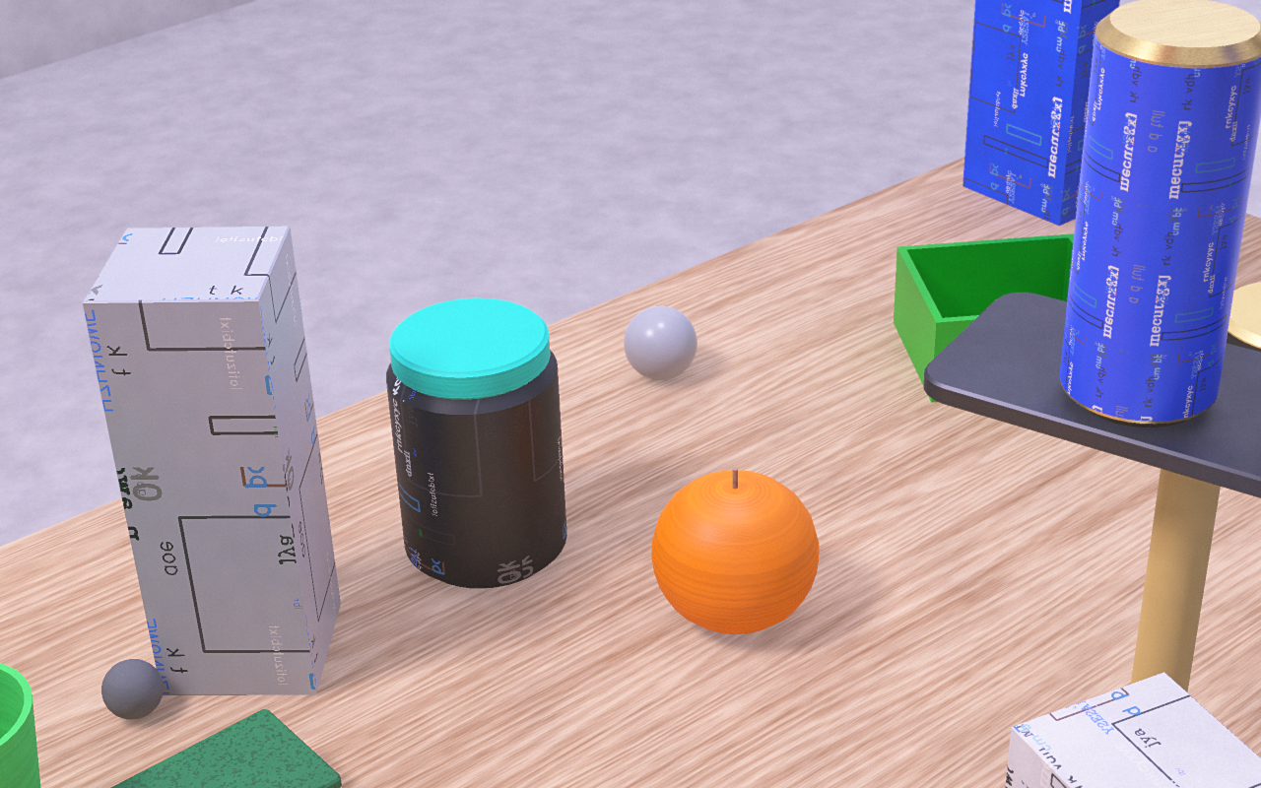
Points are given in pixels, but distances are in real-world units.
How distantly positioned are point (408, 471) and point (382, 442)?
5.81 inches

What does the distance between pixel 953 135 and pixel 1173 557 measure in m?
2.601

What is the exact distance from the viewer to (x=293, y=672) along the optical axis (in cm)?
85.1

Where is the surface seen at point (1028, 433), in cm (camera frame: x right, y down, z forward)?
(21.9, 2.2, 103.2)

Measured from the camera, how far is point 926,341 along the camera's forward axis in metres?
1.063

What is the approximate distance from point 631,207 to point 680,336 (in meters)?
1.939

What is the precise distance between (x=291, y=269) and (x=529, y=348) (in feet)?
0.404

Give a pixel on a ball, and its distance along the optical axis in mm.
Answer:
(660, 343), 1066 mm

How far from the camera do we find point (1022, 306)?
706mm

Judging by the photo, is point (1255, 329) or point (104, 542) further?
point (1255, 329)

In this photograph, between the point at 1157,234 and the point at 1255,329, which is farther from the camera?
the point at 1255,329

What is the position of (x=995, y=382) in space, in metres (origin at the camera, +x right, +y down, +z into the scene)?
(0.128, -0.004, 0.659)

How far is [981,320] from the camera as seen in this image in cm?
69.8

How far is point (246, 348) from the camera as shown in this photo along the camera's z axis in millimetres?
765

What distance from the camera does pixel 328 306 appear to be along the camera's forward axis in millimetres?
2730

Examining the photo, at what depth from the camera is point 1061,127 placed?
1220 mm

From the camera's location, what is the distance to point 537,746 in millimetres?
825

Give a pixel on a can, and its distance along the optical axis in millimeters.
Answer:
[1161, 209], 586 millimeters

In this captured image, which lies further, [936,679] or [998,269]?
[998,269]
